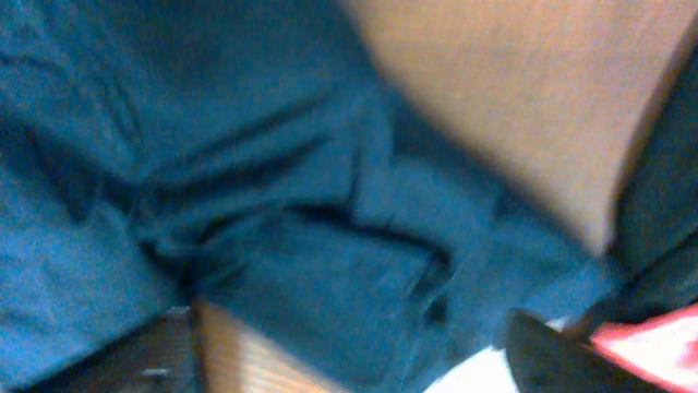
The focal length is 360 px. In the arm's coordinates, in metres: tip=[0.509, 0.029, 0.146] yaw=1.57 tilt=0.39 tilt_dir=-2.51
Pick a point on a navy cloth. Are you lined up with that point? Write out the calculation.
Navy cloth: pixel (226, 170)
Spot straight below the gripper: (398, 223)
Gap right in the picture: about -0.128 m
Gap up in the picture: about 0.033 m
Picture right, in the arm's axes = (cos(yaw), sin(yaw)) = (cos(1.57), sin(1.57)) = (0.001, 1.000)
Picture up, in the arm's axes = (-sin(yaw), cos(yaw)) = (-1.000, 0.001)
Move = gap right * picture right + gap up * picture up = -0.128 * (0.001, 1.000) + 0.033 * (-1.000, 0.001) = (-0.033, -0.128) m
Goal = tip + move = (0.509, 0.029) + (-0.033, -0.128) = (0.476, -0.099) m
Length of the move = sqrt((-0.033)^2 + (-0.128)^2) = 0.132 m
Lined up (within 0.02 m)? 0.132 >= 0.02, so no
